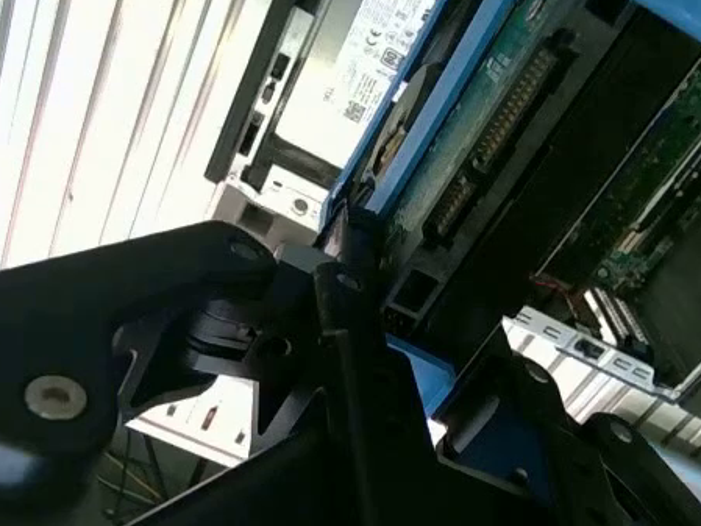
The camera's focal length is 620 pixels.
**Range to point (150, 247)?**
~0.104 m

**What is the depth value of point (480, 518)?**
~0.084 m

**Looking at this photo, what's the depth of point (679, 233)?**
~0.510 m

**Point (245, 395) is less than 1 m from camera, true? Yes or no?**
yes

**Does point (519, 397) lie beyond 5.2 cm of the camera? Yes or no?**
yes

